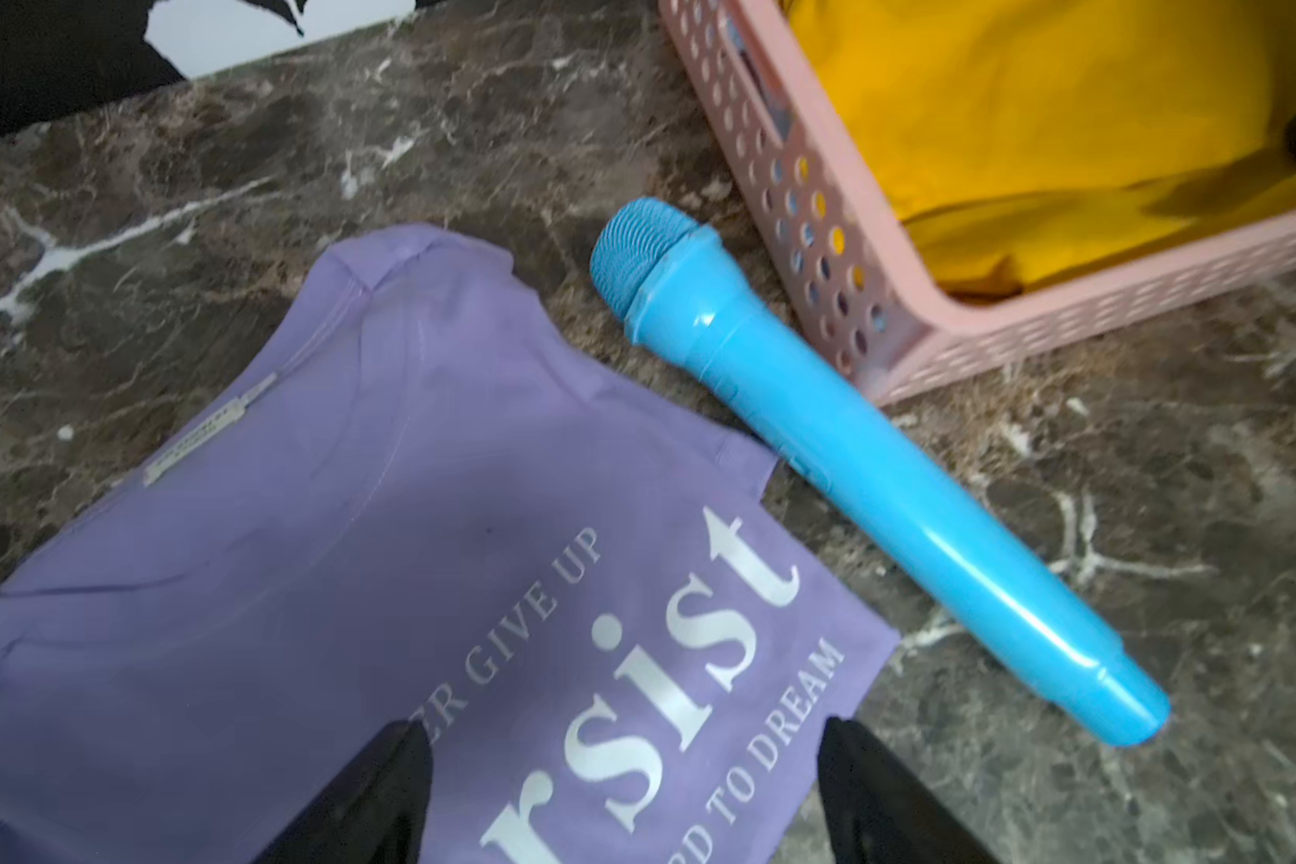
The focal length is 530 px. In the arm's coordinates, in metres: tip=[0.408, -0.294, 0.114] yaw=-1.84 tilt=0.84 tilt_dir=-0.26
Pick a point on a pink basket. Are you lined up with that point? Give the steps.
Pink basket: at (905, 339)
Going straight down, the gripper lands at: (624, 708)
Offset right in the picture ≈ 0.083 m
Offset up in the picture ≈ 0.095 m
Picture right, in the arm's axes = (cos(yaw), sin(yaw)) = (cos(-1.84), sin(-1.84)) = (-0.266, -0.964)
Picture up, in the arm's axes = (-sin(yaw), cos(yaw)) = (0.964, -0.266)
Move = offset right · picture right + offset up · picture up = 0.083 · (-0.266, -0.964) + 0.095 · (0.964, -0.266) = (0.070, -0.105) m
New position = tip + move = (0.408, -0.294) + (0.070, -0.105) = (0.478, -0.399) m
Length of the move = √(0.070² + (-0.105)²) = 0.126 m
Lined up (within 0.02 m)? 0.126 ≥ 0.02, so no
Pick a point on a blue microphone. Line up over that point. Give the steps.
Blue microphone: at (669, 280)
Going straight down, the gripper lands at: (624, 708)
Offset right in the picture ≈ 0.016 m
Offset up in the picture ≈ 0.132 m
Picture right, in the arm's axes = (cos(yaw), sin(yaw)) = (cos(-1.84), sin(-1.84)) = (-0.266, -0.964)
Picture up, in the arm's axes = (-sin(yaw), cos(yaw)) = (0.964, -0.266)
Move = offset right · picture right + offset up · picture up = 0.016 · (-0.266, -0.964) + 0.132 · (0.964, -0.266) = (0.123, -0.051) m
New position = tip + move = (0.408, -0.294) + (0.123, -0.051) = (0.531, -0.345) m
Length of the move = √(0.123² + (-0.051)²) = 0.133 m
Lined up before the move (within 0.02 m)? 0.133 ≥ 0.02, so no
